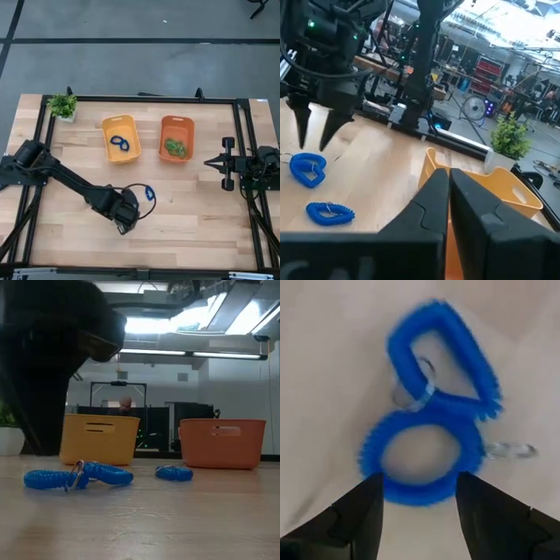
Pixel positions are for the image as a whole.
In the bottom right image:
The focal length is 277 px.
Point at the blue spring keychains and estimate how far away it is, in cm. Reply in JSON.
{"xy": [426, 453], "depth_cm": 13.5}
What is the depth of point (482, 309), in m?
0.125
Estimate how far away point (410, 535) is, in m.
0.142
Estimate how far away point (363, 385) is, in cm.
12.9
